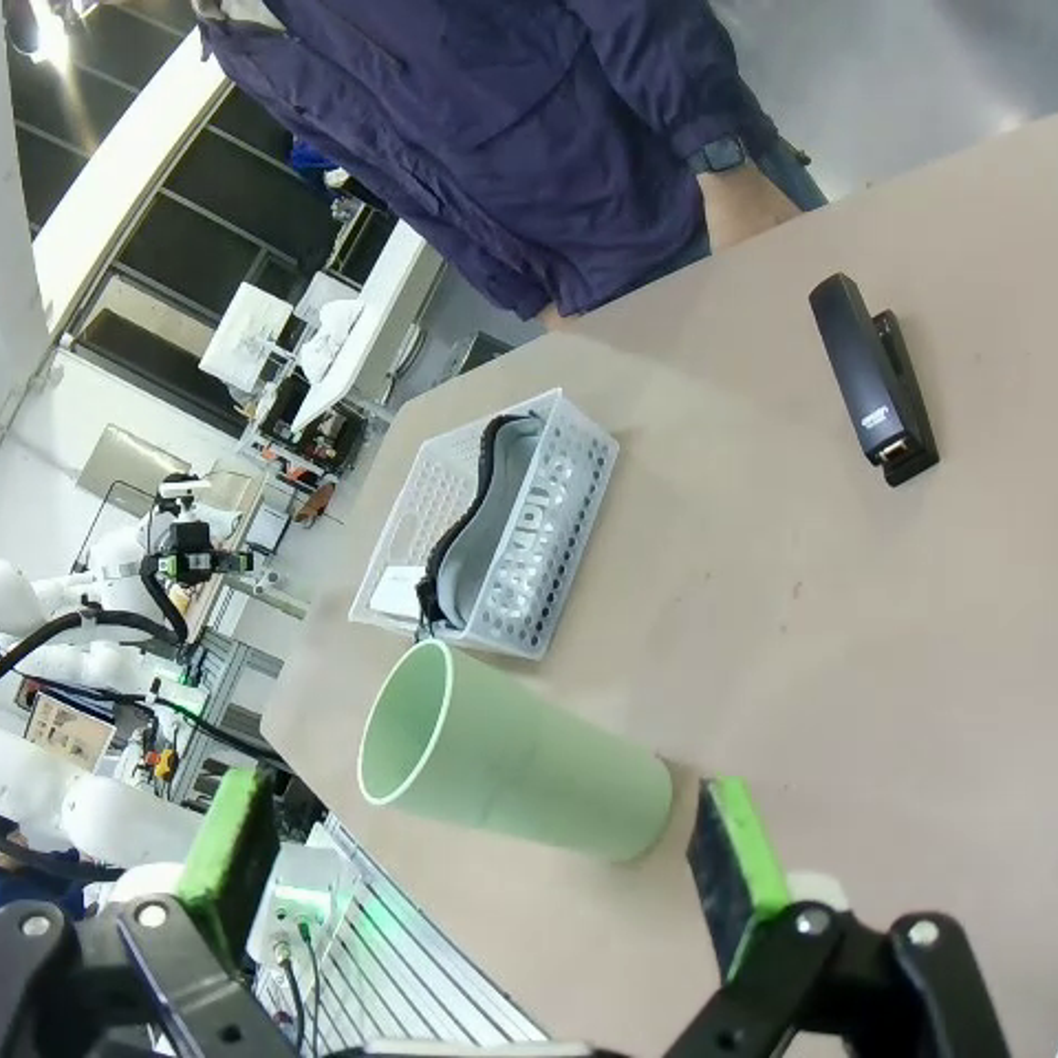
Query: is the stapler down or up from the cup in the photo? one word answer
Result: Up.
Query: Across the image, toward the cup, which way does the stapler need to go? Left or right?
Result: Left.
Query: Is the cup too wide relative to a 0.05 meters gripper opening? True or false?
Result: True.
